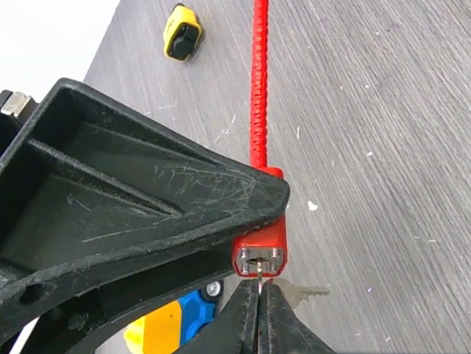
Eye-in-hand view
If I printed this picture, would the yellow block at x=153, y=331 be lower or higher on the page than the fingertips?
Lower
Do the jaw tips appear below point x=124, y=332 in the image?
No
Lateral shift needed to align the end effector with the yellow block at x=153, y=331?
Left: 9.8 centimeters
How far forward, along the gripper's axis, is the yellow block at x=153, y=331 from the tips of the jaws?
10.3 centimeters
